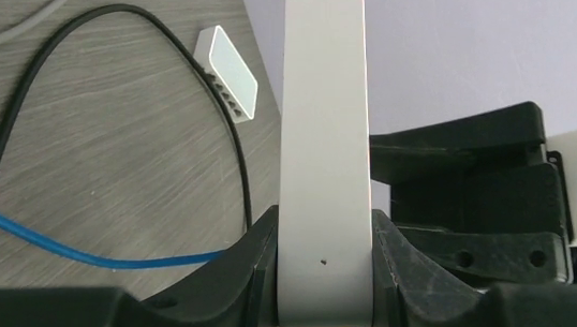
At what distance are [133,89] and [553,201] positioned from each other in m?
0.34

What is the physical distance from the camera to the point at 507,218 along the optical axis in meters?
0.23

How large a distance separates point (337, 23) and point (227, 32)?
0.52 meters

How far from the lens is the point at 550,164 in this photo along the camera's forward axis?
22.1 centimetres

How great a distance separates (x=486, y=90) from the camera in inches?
27.29

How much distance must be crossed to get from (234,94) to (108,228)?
0.811ft

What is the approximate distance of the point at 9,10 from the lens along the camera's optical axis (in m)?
0.31

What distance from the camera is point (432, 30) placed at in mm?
684

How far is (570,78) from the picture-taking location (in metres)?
0.66

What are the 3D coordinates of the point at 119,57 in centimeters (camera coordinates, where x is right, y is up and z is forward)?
(-14.2, 9.0, 40.4)

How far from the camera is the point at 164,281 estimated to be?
0.39 m

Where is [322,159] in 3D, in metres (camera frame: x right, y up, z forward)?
(0.008, 0.001, 0.112)

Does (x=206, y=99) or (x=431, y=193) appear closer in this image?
(x=431, y=193)

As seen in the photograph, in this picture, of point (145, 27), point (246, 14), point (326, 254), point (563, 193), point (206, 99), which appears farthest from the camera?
point (246, 14)

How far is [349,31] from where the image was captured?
12.3 cm

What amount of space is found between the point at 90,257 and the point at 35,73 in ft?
0.41

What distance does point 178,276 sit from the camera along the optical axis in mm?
413

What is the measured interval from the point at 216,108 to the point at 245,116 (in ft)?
0.15

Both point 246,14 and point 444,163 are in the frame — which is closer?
point 444,163

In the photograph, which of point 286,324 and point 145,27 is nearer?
point 286,324

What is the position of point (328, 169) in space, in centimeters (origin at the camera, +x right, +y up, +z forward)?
(1.0, -0.2, 11.1)

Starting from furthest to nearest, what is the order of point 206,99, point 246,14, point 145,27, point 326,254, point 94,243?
point 246,14 > point 206,99 > point 145,27 > point 94,243 > point 326,254

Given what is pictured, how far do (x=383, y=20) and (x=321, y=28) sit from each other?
0.62 m
